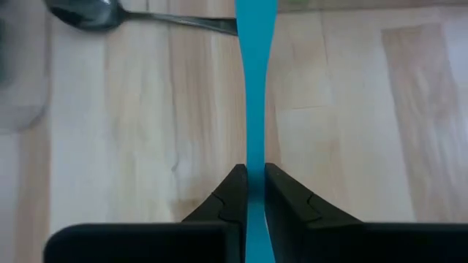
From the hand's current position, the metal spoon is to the left.
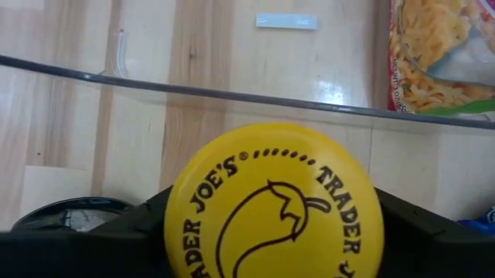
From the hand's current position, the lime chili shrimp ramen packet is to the right.
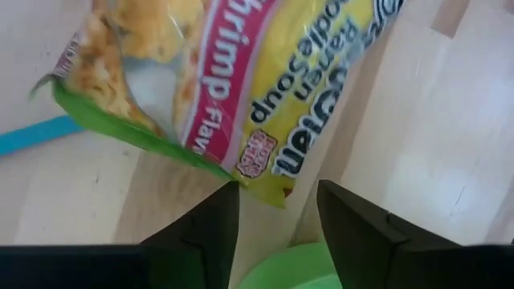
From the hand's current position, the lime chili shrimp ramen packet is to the left.
